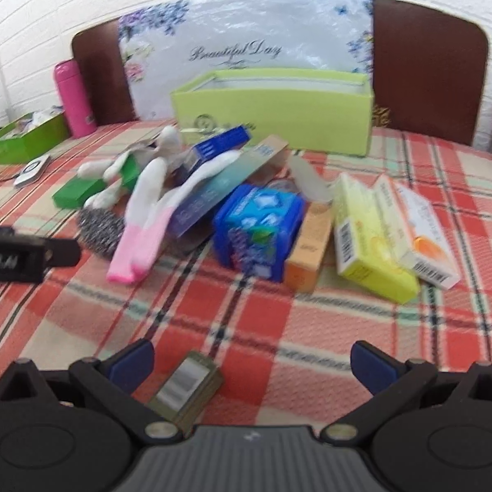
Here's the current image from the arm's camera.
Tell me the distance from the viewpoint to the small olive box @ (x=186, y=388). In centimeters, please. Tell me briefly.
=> Maybe 16.1 cm.
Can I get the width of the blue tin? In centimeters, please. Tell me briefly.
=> Something like 5.9 cm.
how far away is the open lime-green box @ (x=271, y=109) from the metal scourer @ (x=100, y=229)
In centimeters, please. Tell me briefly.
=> Close to 26.3 cm.
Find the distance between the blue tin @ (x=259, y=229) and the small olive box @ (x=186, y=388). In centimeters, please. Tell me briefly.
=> Around 11.6 cm, point to point.
